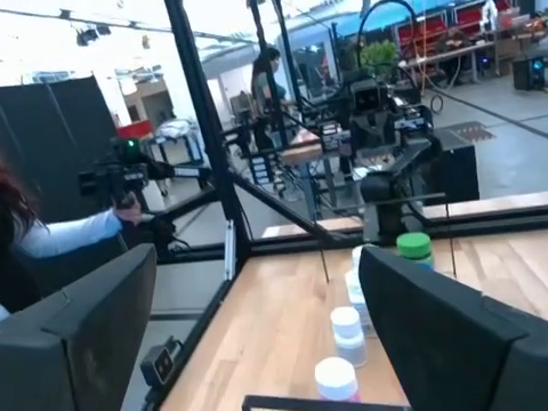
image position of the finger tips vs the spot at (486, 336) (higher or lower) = Higher
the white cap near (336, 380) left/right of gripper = Right
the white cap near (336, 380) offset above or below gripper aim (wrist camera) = Down: 23.0 centimeters
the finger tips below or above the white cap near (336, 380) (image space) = Above
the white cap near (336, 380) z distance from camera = 35.7 centimeters
